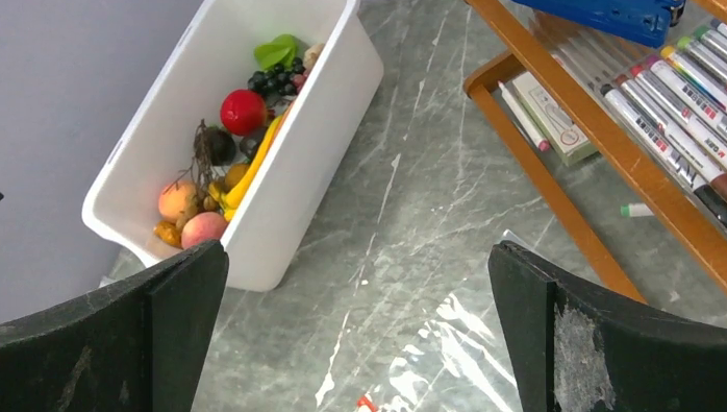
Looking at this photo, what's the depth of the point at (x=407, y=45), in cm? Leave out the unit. 67.0
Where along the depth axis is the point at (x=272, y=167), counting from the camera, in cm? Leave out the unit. 51.0
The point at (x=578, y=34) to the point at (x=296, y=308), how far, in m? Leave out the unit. 0.448
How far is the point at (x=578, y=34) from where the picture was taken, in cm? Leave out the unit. 37.6
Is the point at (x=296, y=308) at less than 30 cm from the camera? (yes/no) No.
